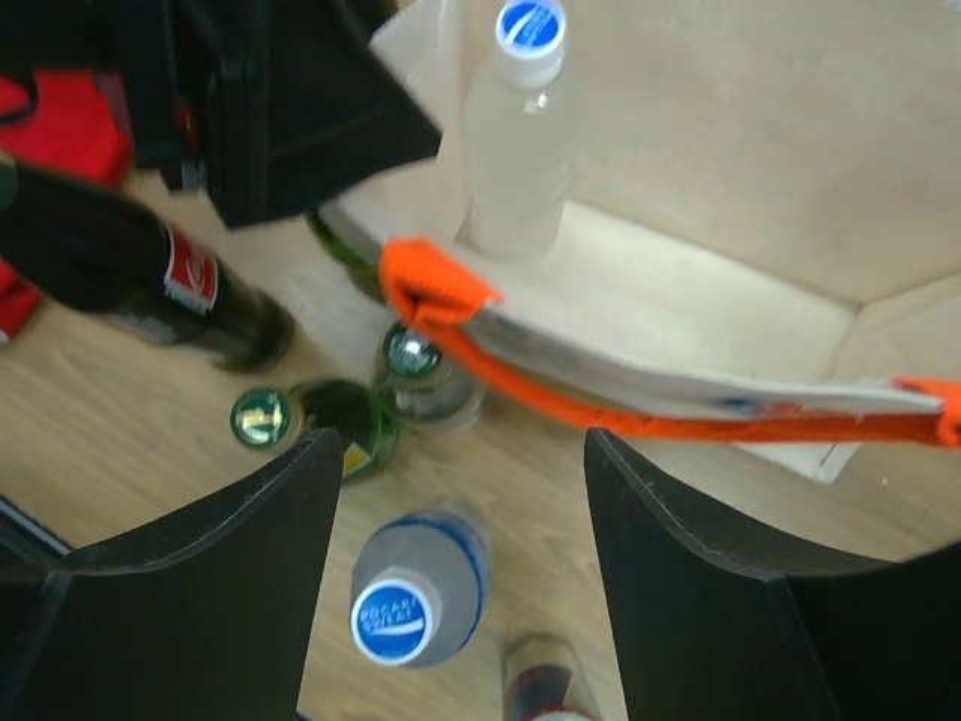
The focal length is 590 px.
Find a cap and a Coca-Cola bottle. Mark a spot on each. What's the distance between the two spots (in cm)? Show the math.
Cap: pixel (532, 26), depth ≈ 24.6 cm
Coca-Cola bottle: pixel (98, 251), depth ≈ 24.2 cm
Difference in the image plane ≈ 20.4 cm
Depth difference = 24.6 − 24.2 = 0.4 cm
Total distance = √(difference in the image plane² + depth difference²) = √(20.4² + 0.4²) = 20.4 cm
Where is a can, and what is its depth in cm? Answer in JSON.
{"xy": [545, 684], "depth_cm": 30.7}
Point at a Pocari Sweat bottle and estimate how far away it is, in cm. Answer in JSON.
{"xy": [422, 571], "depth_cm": 23.0}
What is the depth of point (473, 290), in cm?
18.4
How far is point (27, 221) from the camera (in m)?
0.217
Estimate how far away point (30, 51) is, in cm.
13.5
